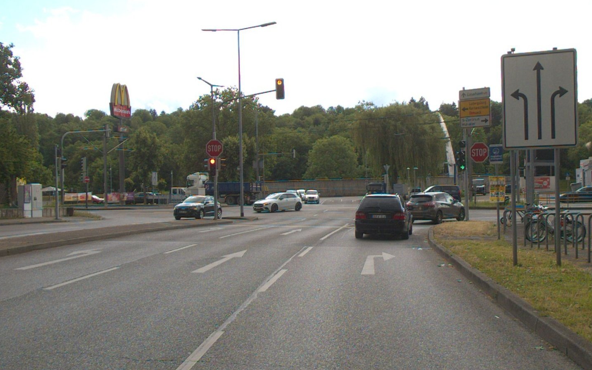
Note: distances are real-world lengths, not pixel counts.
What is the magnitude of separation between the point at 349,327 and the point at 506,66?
6.28 metres

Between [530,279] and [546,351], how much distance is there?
364 cm

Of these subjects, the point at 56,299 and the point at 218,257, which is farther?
the point at 218,257

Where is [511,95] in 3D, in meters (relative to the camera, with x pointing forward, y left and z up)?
(11.55, -3.77, 1.50)

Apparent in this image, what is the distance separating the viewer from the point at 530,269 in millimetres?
10607

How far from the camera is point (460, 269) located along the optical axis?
1262 centimetres

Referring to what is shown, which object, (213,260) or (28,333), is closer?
(28,333)

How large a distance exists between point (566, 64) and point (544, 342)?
610 cm

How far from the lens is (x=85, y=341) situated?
683 cm

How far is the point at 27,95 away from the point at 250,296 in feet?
116

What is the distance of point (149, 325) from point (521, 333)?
162 inches

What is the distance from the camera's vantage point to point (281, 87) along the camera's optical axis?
3486cm

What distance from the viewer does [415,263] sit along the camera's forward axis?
45.5ft

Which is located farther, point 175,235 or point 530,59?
point 175,235

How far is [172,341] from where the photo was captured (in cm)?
686

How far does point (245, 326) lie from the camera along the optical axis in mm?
7483

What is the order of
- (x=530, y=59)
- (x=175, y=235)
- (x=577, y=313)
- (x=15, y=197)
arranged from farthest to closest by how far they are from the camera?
1. (x=15, y=197)
2. (x=175, y=235)
3. (x=530, y=59)
4. (x=577, y=313)

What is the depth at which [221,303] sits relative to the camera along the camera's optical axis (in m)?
9.06

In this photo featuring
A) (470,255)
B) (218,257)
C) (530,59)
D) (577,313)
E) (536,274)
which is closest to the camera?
(577,313)

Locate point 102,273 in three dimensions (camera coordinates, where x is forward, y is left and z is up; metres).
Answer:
(12.30, 3.50, -1.52)

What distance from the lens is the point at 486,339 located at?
6.77m

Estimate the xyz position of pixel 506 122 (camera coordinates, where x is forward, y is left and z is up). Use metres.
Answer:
(11.56, -3.71, 1.04)

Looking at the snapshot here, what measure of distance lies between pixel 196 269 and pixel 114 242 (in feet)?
26.6
